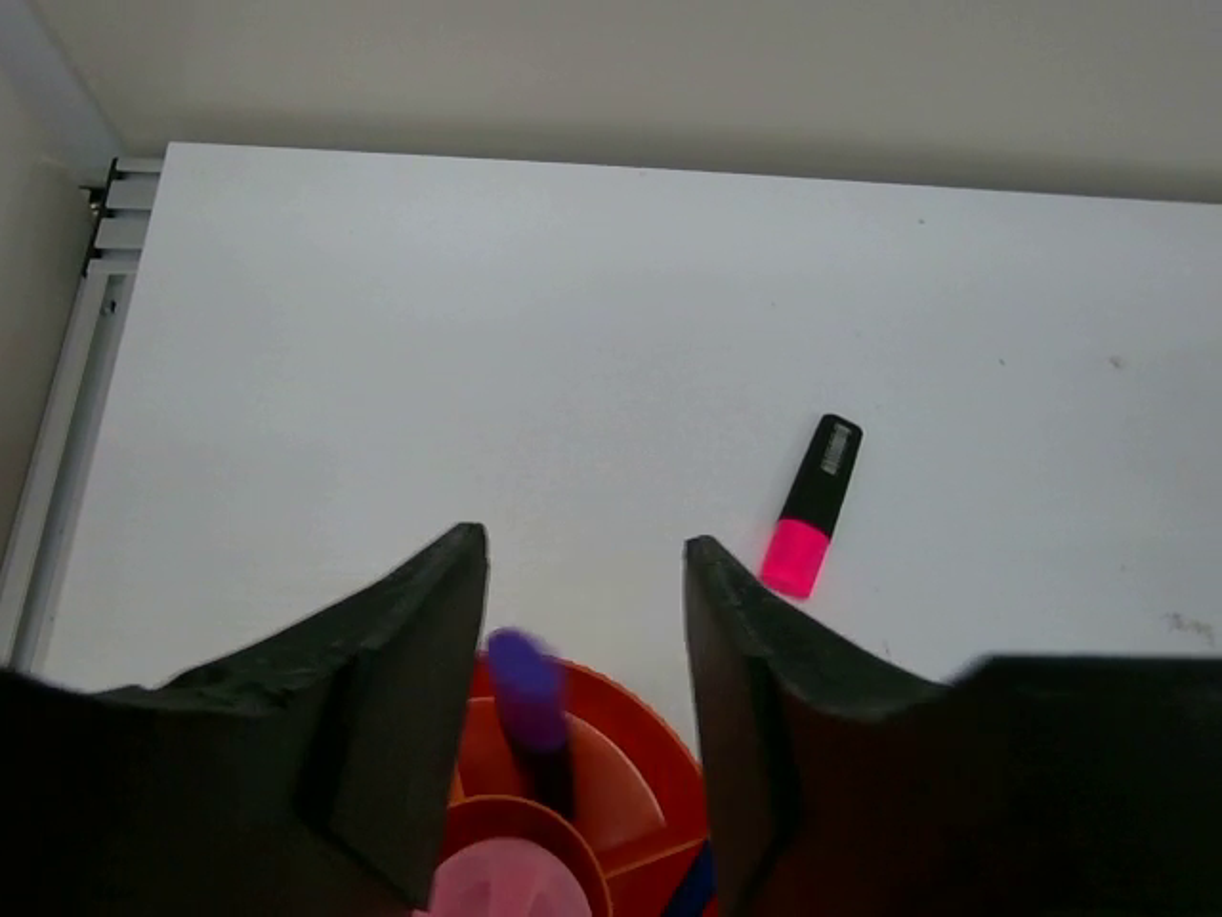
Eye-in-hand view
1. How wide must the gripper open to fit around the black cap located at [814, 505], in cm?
2.4cm
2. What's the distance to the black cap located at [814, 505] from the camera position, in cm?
37.2cm
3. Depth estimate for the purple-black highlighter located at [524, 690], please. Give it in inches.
8.3in
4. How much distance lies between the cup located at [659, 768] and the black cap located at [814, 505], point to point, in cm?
17.7cm
